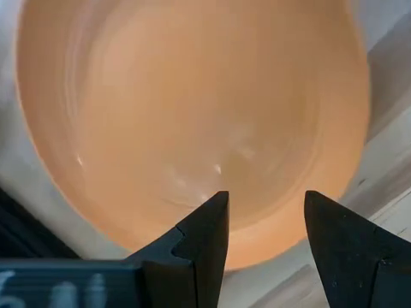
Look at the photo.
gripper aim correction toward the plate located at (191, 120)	Left 5.2 cm, up 0.9 cm
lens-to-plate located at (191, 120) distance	21.4 cm
